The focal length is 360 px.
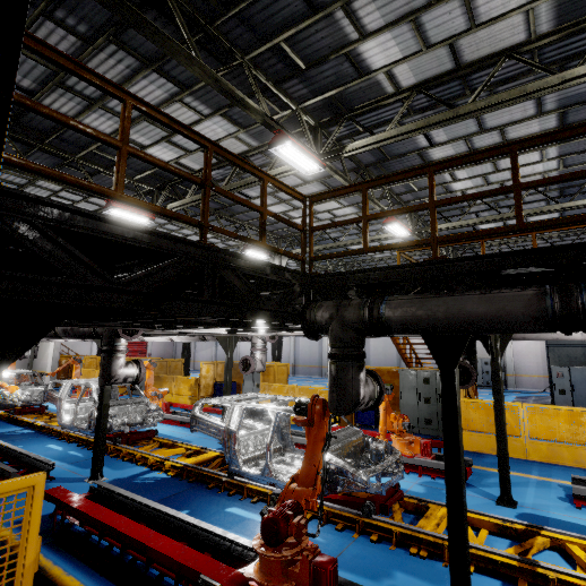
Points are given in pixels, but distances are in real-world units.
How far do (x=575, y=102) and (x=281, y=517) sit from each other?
1118 centimetres

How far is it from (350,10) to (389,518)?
924 cm

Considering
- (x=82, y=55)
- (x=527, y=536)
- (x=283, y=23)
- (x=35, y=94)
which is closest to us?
(x=527, y=536)

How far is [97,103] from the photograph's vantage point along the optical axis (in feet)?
31.0

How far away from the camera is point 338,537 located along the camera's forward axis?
237 inches

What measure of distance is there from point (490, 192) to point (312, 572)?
4.82m

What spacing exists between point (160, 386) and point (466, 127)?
18677mm

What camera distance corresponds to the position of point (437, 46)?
7024mm

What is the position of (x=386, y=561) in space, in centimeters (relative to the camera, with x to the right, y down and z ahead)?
(138, 391, 531)

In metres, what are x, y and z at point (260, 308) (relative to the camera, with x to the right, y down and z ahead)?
(-0.40, 0.19, 4.69)

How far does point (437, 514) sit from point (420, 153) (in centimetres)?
972

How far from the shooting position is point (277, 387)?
1541 centimetres

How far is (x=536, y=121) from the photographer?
9.30 m

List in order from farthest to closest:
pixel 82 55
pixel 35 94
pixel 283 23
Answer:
pixel 35 94, pixel 82 55, pixel 283 23

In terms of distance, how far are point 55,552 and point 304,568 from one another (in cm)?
418

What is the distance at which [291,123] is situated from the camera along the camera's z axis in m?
9.99

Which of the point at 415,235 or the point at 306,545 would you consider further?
the point at 415,235

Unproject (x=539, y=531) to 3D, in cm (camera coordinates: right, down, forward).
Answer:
(390, 376, 556)

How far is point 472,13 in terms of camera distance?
246 inches

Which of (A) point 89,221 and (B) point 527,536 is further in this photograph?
(B) point 527,536

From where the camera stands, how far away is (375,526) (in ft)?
20.0

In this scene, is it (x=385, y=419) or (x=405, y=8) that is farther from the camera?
(x=385, y=419)

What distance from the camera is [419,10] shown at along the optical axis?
6275 millimetres
